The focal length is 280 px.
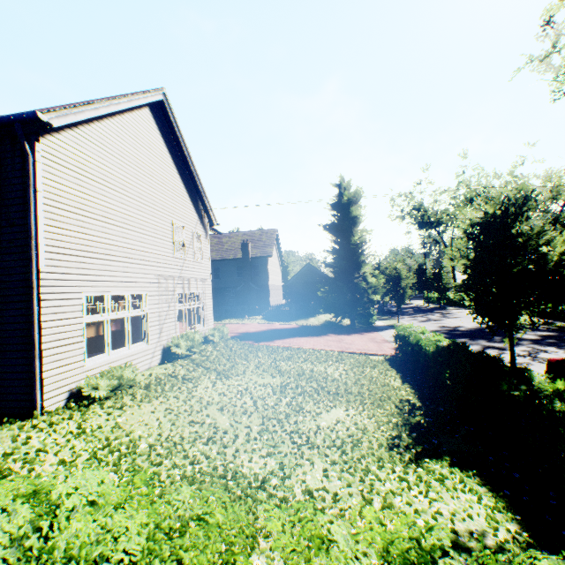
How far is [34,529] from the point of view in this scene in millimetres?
2445

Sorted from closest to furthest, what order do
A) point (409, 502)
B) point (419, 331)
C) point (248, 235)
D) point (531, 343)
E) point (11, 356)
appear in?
point (409, 502) < point (11, 356) < point (419, 331) < point (531, 343) < point (248, 235)

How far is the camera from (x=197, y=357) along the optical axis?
12.0m

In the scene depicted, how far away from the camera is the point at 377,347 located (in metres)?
18.1

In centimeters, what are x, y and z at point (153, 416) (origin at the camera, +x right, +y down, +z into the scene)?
(-314, 325, 687)

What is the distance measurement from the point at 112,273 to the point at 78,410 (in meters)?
4.06

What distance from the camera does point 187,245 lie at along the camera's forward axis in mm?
14062

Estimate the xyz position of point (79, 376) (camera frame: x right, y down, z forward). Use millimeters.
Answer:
(-5419, 2504, 7523)

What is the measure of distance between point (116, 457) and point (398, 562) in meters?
5.25

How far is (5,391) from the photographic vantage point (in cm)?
674

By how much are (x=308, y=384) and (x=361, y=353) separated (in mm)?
7168

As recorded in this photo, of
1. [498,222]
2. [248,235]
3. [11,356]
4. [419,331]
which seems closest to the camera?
[11,356]

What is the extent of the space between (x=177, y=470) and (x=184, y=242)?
414 inches

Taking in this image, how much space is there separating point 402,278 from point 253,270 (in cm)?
1679

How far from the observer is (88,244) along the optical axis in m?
8.10

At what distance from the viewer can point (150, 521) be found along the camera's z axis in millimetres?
2482

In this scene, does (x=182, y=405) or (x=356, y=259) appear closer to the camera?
(x=182, y=405)

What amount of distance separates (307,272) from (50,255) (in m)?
28.1

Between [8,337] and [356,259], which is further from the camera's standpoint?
[356,259]

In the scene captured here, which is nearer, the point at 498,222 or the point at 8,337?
the point at 8,337

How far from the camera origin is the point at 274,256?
39.7 meters

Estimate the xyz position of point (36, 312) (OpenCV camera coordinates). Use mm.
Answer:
(-5718, 708, 6570)

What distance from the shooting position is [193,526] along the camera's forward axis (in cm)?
406
